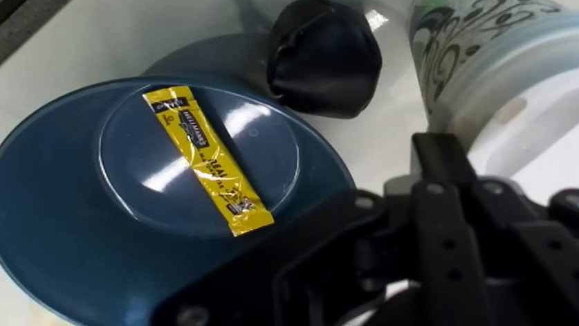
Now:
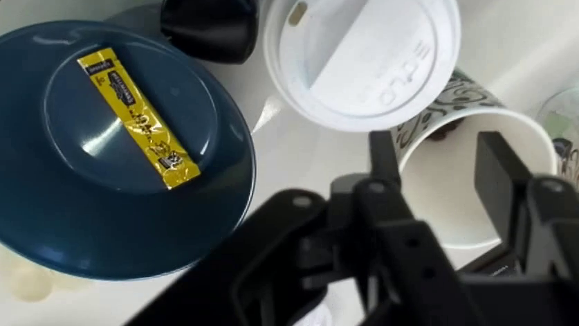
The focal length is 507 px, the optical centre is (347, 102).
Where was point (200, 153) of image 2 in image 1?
[275, 199]
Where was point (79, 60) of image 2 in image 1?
[145, 95]
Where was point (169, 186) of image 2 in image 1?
[235, 232]
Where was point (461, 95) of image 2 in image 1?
out of view
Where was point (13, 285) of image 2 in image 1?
[46, 325]
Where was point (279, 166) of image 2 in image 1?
hidden
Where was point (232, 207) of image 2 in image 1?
hidden
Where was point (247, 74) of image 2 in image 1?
hidden
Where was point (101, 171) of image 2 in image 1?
[157, 213]
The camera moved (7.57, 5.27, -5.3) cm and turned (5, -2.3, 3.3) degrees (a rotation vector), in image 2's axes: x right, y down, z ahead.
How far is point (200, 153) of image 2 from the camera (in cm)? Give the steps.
Match in image 1: (275, 199)
Lens distortion: small
With the camera's turn undone = (275, 199) rotated by (-5, 2.3, -3.3) degrees = (301, 249)
Disparity in x = 301 - 200 = 101 px
Pixels from centre = 301 - 347 = -46 px
Depth = (focal length * move right - pixels from centre * move ahead) / disparity = (507 * 7.57 - (-46) * (-5.3)) / 101 = (3837.99 - 243.8) / 101 = 3594.19 / 101 = 35.6 cm
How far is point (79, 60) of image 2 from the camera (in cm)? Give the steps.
Match in image 1: (145, 95)
Lens distortion: small
With the camera's turn undone = (145, 95) rotated by (-5, 2.3, -3.3) degrees = (169, 150)
Disparity in x = 169 - 79 = 90 px
Pixels from centre = 169 - 347 = -178 px
Depth = (focal length * move right - pixels from centre * move ahead) / disparity = (507 * 7.57 - (-178) * (-5.3)) / 90 = (3837.99 - 943.4) / 90 = 2894.59 / 90 = 32.2 cm
